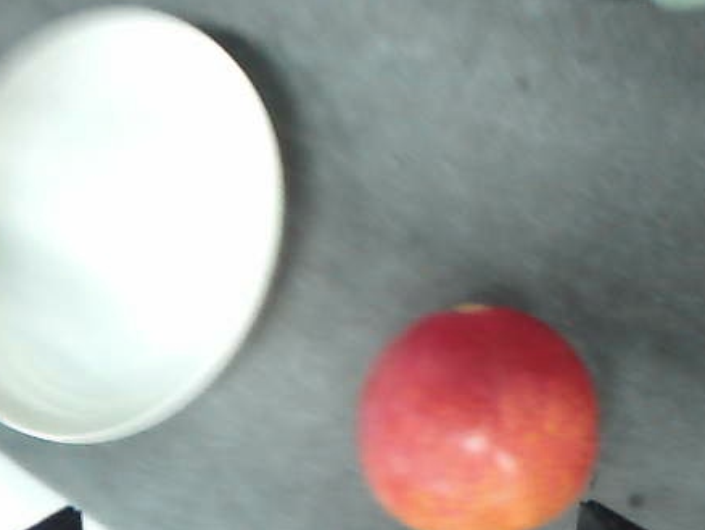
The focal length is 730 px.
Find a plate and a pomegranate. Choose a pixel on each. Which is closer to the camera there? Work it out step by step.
Plate: at (100, 218), depth ~ 36.4 cm
Pomegranate: at (478, 422), depth ~ 21.5 cm
Compare the depths: 21.5 < 36.4
Closer to the camera: pomegranate
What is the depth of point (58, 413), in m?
0.347
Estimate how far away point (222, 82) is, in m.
0.326
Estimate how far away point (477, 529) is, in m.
0.223
